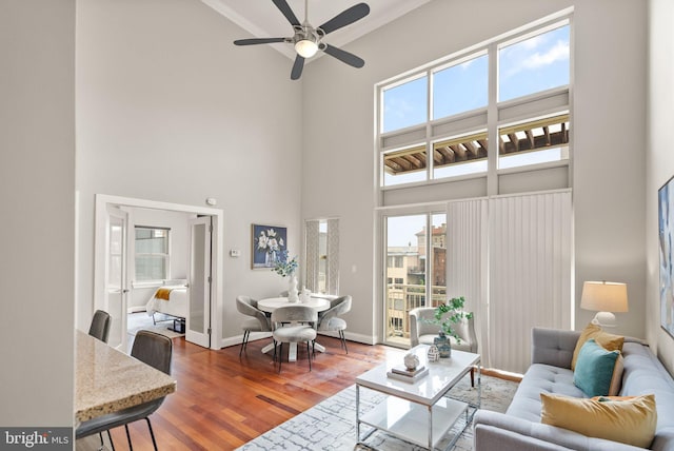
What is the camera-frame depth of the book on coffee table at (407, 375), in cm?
263.9
